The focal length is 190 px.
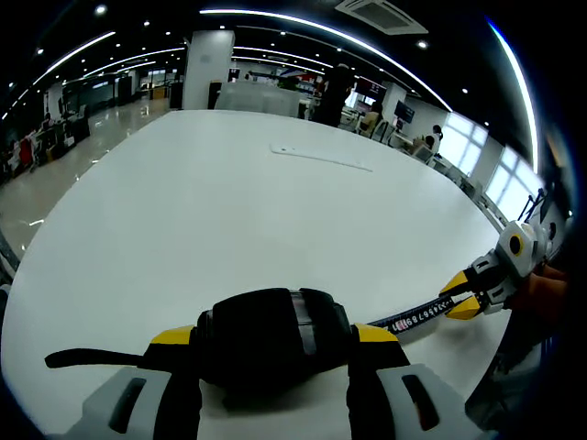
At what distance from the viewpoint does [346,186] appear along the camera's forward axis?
0.382 meters

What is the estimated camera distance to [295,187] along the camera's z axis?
12.98 inches

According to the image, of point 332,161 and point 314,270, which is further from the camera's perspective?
point 332,161

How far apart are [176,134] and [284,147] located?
1.031 feet

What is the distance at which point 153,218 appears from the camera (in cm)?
20.8

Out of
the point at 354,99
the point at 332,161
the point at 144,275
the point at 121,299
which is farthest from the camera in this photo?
the point at 354,99

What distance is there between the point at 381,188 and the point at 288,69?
6.321 metres

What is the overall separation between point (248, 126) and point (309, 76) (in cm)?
602.9

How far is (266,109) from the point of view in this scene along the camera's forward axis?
0.915 meters

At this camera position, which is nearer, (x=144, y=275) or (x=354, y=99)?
(x=144, y=275)

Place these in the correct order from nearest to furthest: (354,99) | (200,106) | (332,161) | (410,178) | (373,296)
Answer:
1. (373,296)
2. (332,161)
3. (410,178)
4. (354,99)
5. (200,106)

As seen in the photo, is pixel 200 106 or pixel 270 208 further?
pixel 200 106

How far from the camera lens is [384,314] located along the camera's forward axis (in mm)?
178

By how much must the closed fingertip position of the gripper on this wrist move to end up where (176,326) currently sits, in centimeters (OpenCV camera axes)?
(-9.2, 1.9, 1.4)

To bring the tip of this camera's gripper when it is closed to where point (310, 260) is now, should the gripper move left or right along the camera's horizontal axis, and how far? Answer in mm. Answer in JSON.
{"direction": "right", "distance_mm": 27}

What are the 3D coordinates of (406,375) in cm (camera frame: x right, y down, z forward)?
(4.6, 5.3, 4.6)

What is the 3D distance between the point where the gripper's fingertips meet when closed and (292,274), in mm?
83

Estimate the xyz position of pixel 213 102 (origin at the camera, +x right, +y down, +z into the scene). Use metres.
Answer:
(-1.764, -3.290, 3.879)

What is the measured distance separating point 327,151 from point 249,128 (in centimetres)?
26.4

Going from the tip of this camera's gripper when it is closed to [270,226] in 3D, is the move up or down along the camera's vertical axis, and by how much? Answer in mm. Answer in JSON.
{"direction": "up", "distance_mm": 66}

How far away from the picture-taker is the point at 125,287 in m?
0.136

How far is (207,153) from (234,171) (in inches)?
4.10

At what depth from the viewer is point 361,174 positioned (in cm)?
46.6

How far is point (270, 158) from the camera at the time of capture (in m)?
0.404

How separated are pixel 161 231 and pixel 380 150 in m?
0.984

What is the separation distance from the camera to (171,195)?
0.808ft

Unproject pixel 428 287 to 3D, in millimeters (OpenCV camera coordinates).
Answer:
(215, 81, 221)
